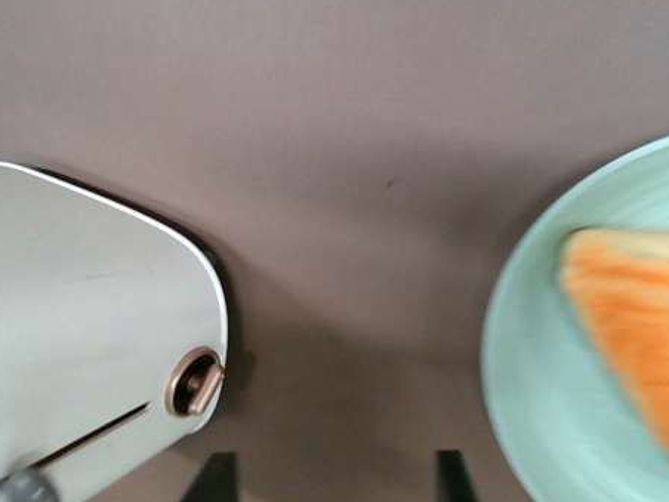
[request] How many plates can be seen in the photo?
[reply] Just one
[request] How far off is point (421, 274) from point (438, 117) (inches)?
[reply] 3.0 inches
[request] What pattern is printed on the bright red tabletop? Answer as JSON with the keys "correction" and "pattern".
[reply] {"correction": "The tabletop is a dull brownish grey, not bright red.", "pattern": "none, it is plain"}
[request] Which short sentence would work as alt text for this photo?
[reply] A white appliance with a copper-coloured knob sits across a plain surface from a pale green plate of toasted-looking bread.
